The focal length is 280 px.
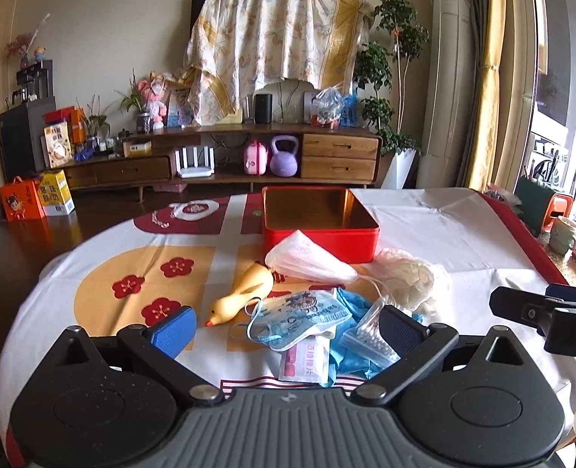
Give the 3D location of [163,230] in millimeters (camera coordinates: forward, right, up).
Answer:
(514, -240, 7)

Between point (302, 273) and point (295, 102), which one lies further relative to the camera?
point (295, 102)

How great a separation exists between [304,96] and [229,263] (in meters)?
1.760

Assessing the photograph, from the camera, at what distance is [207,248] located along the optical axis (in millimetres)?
467

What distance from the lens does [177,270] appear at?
413mm

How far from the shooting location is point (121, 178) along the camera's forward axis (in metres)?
1.653

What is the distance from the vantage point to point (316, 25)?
1.507 meters

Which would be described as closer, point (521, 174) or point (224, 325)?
point (224, 325)

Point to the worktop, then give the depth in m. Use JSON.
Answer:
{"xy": [461, 230], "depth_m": 0.570}

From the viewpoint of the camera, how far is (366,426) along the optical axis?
4.7 centimetres

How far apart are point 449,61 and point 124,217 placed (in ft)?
7.736

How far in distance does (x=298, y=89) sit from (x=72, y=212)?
6.093 feet

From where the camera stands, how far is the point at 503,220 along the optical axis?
1.777 feet

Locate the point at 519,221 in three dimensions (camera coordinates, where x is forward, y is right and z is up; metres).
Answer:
(0.512, 0.552, 0.034)

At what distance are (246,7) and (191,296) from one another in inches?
74.69

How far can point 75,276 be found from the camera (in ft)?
1.215

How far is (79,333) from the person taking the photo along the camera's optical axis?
0.075m

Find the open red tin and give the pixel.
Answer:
(317, 222)

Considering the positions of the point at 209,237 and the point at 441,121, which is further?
the point at 441,121
